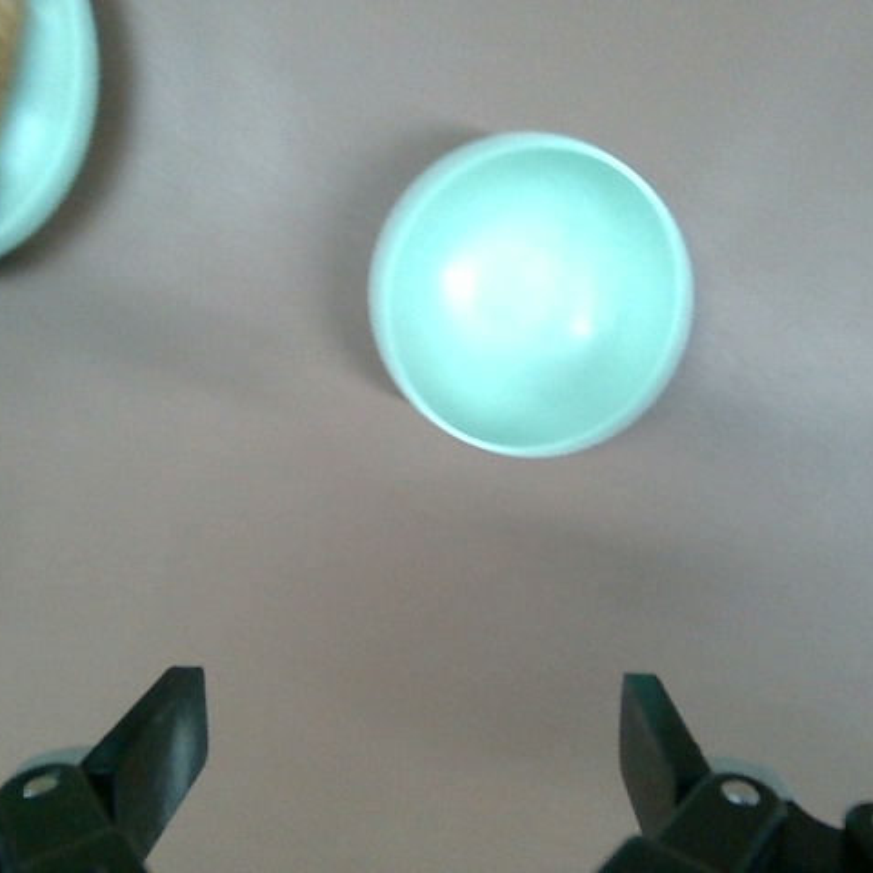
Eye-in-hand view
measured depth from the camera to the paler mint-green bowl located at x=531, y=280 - 0.345 m
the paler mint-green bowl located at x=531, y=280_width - 0.141 m
